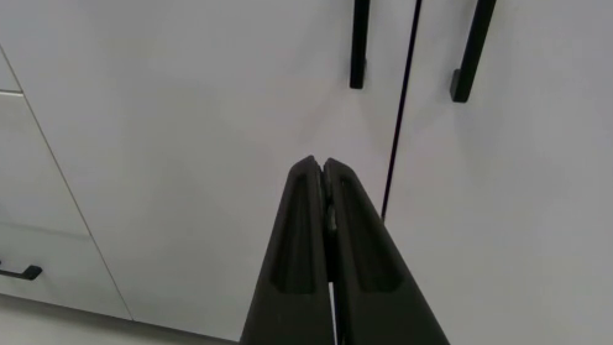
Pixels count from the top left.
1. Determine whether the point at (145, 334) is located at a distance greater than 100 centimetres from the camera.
No.
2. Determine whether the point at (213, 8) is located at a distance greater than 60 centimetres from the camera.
No.
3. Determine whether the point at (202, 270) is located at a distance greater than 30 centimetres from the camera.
Yes.
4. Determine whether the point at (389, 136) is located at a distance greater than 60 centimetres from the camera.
No.
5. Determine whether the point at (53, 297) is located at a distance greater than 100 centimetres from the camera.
No.
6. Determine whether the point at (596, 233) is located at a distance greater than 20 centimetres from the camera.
Yes.
